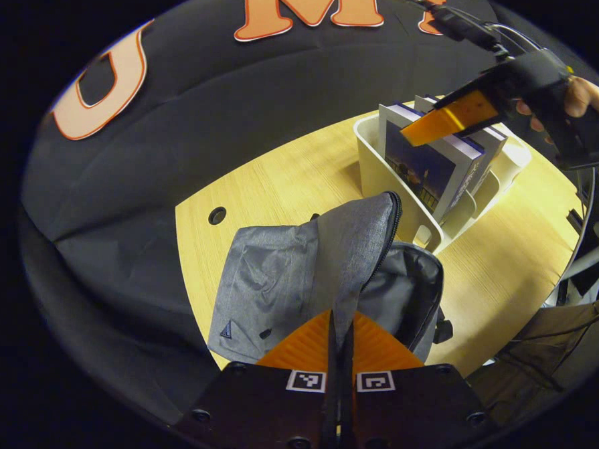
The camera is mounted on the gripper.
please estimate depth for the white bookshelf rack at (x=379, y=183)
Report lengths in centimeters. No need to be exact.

The camera is 34cm from the white bookshelf rack at (x=379, y=183).

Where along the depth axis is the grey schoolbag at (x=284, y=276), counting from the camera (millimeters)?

363mm, roughly.

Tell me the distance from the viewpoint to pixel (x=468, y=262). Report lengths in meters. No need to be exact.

Pixel (x=468, y=262) sits about 0.32m away.

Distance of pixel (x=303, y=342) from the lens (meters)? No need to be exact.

About 0.10m.

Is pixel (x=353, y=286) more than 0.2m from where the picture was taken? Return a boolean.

False

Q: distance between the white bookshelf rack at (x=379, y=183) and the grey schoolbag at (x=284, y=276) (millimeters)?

My estimate is 246mm.

